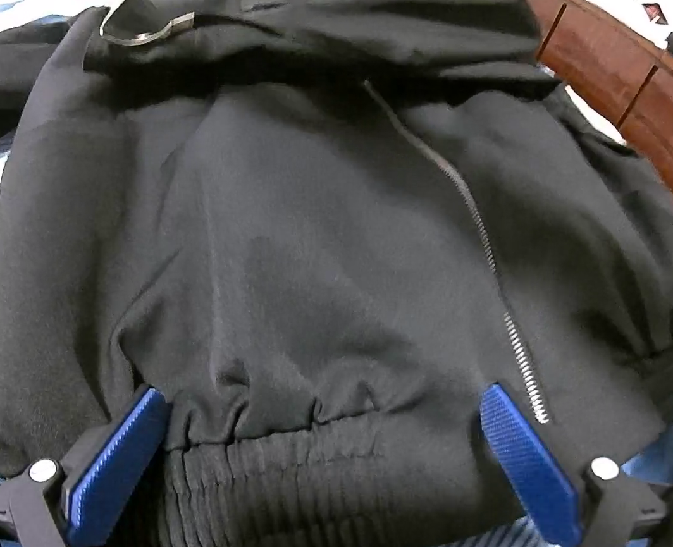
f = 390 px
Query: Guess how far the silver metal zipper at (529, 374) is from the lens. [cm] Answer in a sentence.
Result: By my estimate, the silver metal zipper at (529, 374) is 15 cm from the camera.
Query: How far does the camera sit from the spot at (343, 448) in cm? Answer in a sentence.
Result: The distance from the camera to the spot at (343, 448) comes out to 12 cm.
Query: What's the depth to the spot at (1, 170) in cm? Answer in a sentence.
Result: The range from the camera to the spot at (1, 170) is 17 cm.
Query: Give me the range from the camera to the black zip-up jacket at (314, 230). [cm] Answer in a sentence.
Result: The z-distance from the camera to the black zip-up jacket at (314, 230) is 15 cm.
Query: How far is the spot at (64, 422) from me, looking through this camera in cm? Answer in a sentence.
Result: The distance between the lens and the spot at (64, 422) is 9 cm.
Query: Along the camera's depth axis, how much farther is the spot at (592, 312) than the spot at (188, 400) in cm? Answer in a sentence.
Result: Measured from the camera, the spot at (592, 312) sits behind the spot at (188, 400) by 7 cm.
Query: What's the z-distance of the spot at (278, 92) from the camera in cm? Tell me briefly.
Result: The spot at (278, 92) sits 22 cm from the camera.
